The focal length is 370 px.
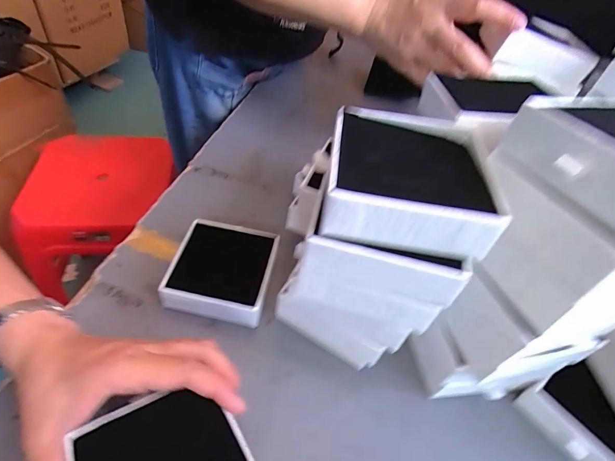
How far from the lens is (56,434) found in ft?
0.654

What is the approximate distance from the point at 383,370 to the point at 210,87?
0.471m

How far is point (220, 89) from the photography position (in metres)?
0.579

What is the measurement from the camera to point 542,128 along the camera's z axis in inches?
8.11

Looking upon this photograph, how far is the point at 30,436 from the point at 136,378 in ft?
0.206

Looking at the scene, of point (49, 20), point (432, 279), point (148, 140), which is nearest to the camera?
point (432, 279)

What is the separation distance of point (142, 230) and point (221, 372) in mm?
226

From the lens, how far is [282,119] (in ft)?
1.952

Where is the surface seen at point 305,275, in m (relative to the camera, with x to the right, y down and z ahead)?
(-0.002, 0.028, 0.233)

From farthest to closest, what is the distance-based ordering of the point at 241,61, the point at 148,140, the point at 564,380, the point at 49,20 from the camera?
the point at 49,20 → the point at 148,140 → the point at 241,61 → the point at 564,380

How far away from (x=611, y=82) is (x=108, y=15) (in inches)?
85.27

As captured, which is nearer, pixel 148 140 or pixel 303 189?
pixel 303 189

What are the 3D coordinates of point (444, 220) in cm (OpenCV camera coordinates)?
(6.7, -0.5, 19.1)

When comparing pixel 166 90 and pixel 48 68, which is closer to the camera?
pixel 166 90

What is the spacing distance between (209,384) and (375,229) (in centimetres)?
13.4

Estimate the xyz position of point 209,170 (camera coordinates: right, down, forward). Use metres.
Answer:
(-0.128, -0.078, 0.476)

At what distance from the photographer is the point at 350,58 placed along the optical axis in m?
0.679

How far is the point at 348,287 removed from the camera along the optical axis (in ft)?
0.757

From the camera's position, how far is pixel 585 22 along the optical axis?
905mm

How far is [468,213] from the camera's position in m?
0.186

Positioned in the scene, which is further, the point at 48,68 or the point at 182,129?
the point at 48,68

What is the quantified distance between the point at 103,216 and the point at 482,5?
0.710 m

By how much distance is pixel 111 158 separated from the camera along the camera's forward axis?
2.780 feet
